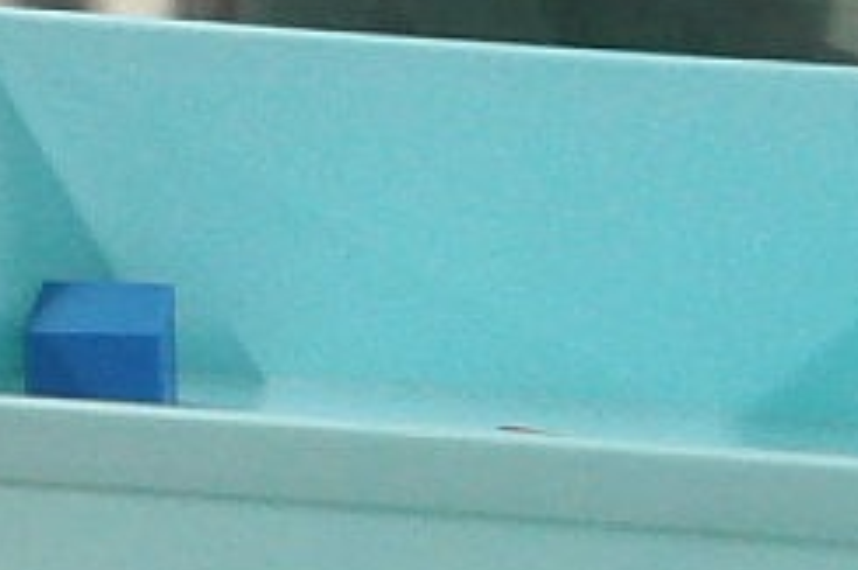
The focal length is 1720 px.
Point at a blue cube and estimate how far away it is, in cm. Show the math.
Location: (96, 344)
Endpoints: (26, 340), (173, 340)
Apparent size = 173 − 26 = 147 px
Real size ≈ 3.7 cm
Distance from the camera = focal length × real size ÷ apparent size = 1720 × 3.7 ÷ 147 = 43.3 cm
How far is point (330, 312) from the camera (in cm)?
49.1
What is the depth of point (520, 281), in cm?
48.4
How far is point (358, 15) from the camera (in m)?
0.65
